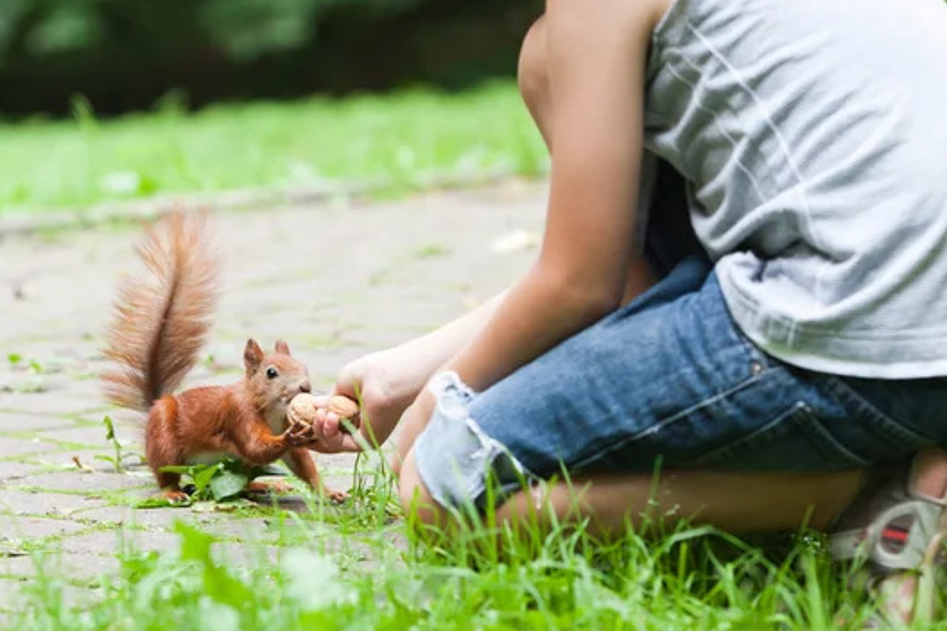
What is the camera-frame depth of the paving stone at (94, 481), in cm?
292.8
